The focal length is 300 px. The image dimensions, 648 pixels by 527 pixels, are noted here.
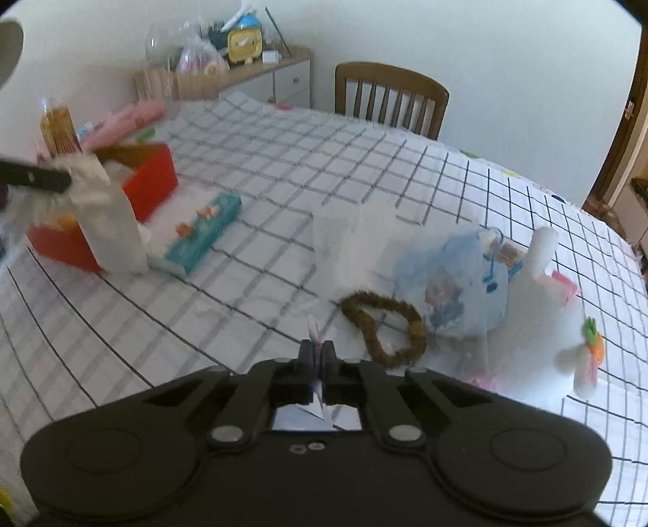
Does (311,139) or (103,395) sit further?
(311,139)

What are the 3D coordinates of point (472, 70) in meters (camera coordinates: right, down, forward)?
(0.568, -0.750, 0.801)

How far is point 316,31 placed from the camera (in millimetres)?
916

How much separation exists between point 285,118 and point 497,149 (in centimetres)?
92.3

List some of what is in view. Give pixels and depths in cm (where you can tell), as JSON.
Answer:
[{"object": "cloth", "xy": [109, 227], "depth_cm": 20.8}, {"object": "brown hair tie", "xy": [384, 324]}, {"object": "blue bag", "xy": [457, 279], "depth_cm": 23.5}, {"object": "white plush", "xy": [538, 324], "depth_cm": 15.9}, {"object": "box", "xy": [154, 182], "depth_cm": 32.6}]

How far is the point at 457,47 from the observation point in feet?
2.499

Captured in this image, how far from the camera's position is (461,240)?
24.1cm

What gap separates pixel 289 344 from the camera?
0.758 feet

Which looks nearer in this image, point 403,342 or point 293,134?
point 403,342

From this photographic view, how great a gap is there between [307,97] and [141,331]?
1.201 meters

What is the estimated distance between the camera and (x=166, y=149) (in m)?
0.332

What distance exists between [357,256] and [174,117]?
577 mm

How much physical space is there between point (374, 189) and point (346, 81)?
34.97 inches

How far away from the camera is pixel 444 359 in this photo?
206 mm

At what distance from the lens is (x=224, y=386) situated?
80mm

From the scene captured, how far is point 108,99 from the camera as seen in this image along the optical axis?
634 millimetres

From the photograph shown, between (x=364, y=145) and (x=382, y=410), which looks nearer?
(x=382, y=410)

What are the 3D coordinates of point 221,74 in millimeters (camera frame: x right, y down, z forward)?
(-291, -614, 738)
